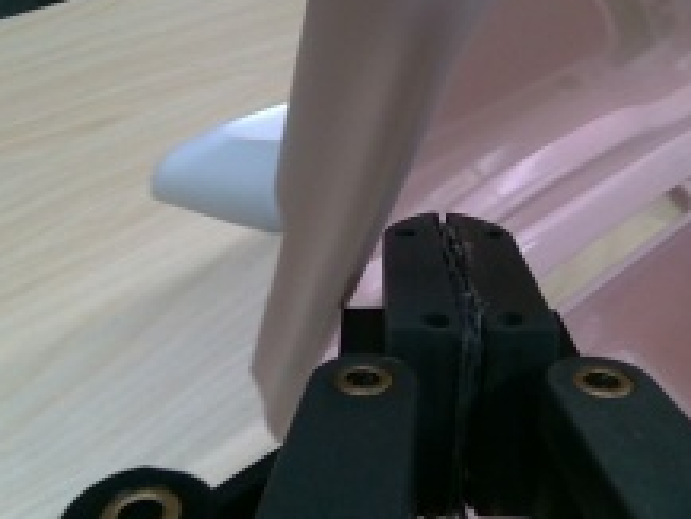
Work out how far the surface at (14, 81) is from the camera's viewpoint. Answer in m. 0.411 meters.
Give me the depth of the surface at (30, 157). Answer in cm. 37.9 centimeters.
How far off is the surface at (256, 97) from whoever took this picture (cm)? 42.8 centimeters.
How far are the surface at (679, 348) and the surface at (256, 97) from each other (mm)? 278 millimeters.
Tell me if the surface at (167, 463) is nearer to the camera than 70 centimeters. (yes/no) Yes.
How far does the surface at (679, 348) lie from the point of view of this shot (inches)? 12.6 inches.
